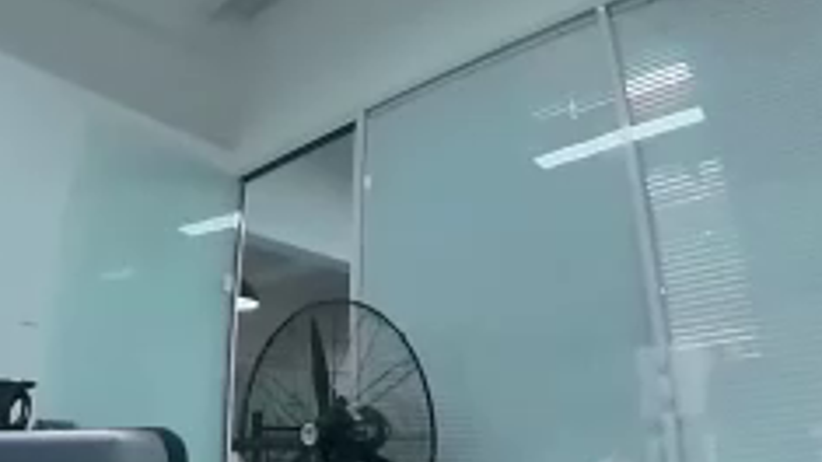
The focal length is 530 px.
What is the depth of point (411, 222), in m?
1.937
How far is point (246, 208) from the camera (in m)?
2.697
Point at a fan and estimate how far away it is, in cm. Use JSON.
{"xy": [341, 418], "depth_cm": 145.0}
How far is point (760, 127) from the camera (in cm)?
130.5
